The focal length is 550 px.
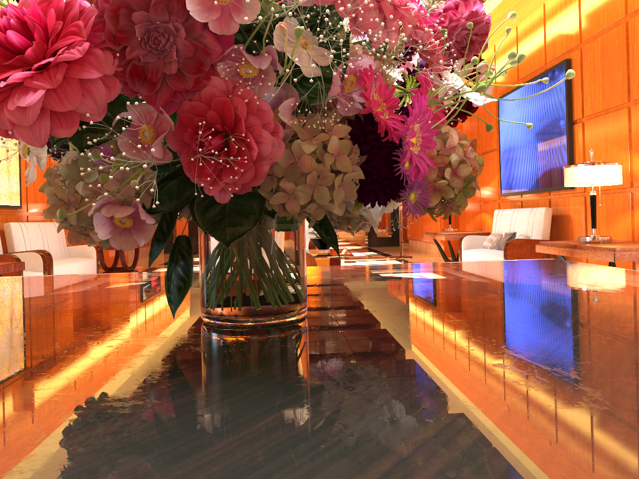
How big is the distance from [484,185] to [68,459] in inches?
358

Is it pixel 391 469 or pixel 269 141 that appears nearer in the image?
pixel 391 469

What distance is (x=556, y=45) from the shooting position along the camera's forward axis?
6.47 m

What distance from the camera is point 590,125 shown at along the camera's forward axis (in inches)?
229

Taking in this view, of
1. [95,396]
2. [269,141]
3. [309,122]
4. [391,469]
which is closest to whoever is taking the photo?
[391,469]

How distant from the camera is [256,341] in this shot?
1.95 feet

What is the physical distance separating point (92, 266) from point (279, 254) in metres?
8.27

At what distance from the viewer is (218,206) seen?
56cm

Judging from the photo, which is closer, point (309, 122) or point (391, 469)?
point (391, 469)

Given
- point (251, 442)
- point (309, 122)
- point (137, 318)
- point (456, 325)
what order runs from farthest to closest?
1. point (137, 318)
2. point (456, 325)
3. point (309, 122)
4. point (251, 442)

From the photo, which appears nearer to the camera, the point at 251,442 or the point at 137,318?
the point at 251,442

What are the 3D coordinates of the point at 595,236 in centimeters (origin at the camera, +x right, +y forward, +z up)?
(234, 470, -16)

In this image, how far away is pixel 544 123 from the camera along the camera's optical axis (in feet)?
22.0

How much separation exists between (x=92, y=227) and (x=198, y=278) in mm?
716

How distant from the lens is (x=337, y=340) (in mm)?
590

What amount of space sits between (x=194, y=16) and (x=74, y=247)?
28.9 feet

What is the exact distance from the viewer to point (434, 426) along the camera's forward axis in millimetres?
342

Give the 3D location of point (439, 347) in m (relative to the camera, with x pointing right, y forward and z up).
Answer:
(0.12, 0.55, -0.13)

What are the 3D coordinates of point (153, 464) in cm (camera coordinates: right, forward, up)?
(-9, 30, -13)

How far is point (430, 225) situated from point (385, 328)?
11.9 metres

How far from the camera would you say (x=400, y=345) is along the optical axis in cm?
56

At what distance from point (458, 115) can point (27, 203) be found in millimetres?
8392

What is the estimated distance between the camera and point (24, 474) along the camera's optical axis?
0.29 metres
